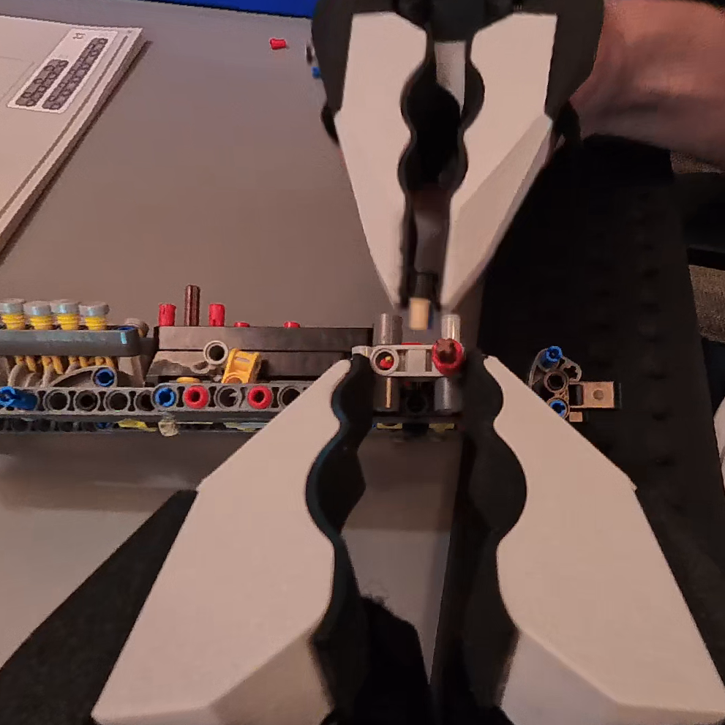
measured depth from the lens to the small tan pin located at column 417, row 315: 16 cm
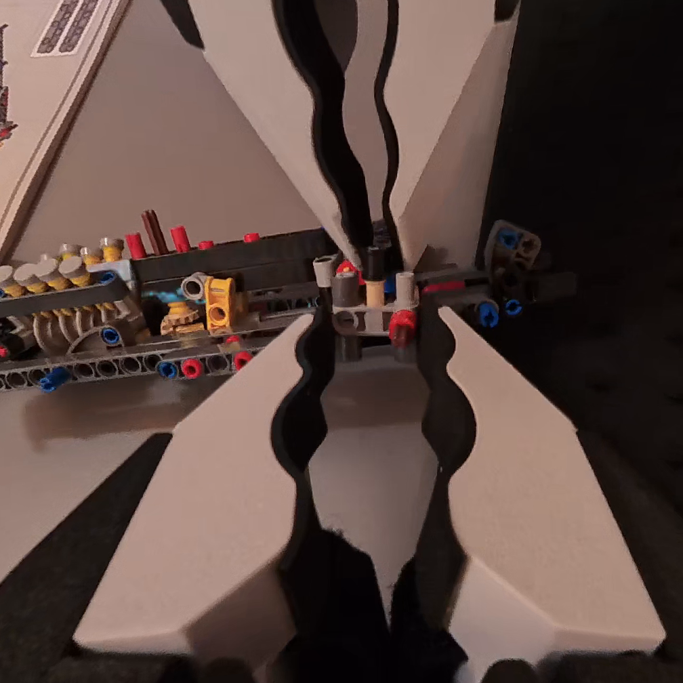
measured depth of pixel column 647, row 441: 16 cm
